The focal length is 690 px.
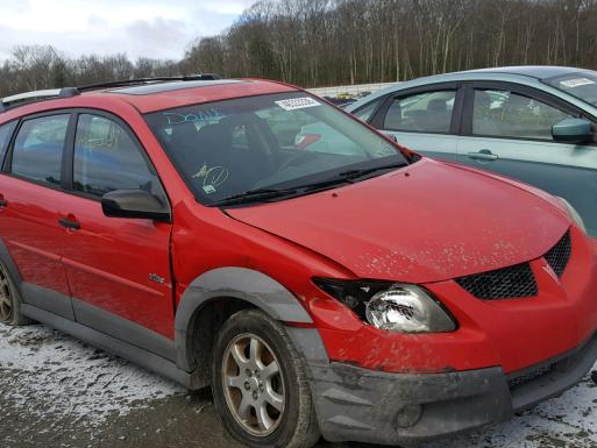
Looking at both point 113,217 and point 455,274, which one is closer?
point 455,274

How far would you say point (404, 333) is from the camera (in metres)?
2.67

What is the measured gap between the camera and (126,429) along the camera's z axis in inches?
138

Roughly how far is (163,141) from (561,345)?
7.03ft

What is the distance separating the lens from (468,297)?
2.73 metres

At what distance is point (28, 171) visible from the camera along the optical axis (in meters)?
4.58

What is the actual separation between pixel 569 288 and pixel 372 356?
990mm

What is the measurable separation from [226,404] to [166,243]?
0.83m

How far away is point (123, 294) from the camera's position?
3.74m

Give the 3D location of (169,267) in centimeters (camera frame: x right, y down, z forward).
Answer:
(-64, 21, 340)

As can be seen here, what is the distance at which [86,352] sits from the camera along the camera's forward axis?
4.65 m

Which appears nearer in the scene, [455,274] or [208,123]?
[455,274]

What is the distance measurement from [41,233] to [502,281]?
285 cm

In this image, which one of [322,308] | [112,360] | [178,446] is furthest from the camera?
[112,360]

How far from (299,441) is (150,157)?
1.61 metres

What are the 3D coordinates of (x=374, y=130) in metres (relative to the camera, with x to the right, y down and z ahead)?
(0.48, -0.59, 4.44)

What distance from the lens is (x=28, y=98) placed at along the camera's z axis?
213 inches

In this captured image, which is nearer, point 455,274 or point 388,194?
point 455,274

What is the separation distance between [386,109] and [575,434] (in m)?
4.22

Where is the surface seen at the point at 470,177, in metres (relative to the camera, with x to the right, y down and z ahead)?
(0.94, -0.25, 3.83)

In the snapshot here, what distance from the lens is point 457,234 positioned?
3.00 meters

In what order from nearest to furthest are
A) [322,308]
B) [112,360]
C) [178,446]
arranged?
[322,308] < [178,446] < [112,360]

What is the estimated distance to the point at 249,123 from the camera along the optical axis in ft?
13.0
